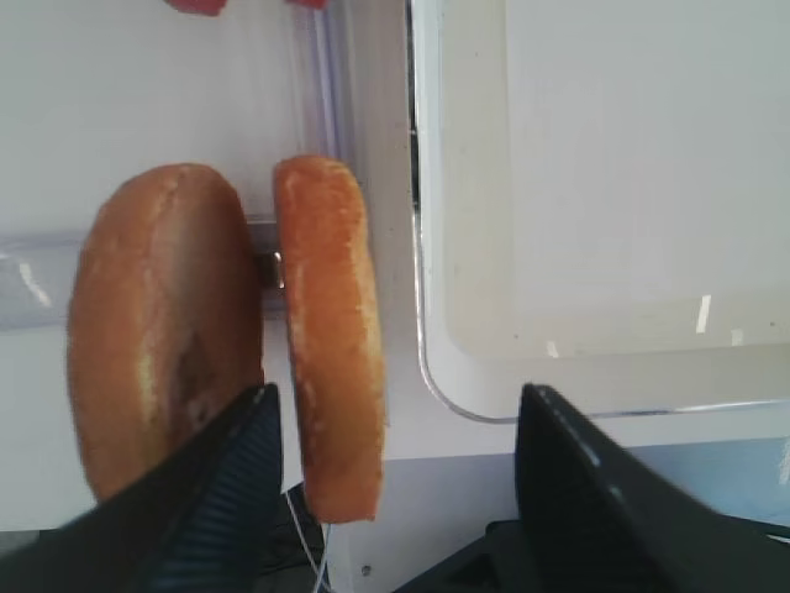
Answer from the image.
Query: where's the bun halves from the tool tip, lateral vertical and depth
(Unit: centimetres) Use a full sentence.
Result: The arm brings its fingertips to the bun halves by translating the gripper 1.4 centimeters to the left, 1.6 centimeters up and 0.1 centimeters forward.
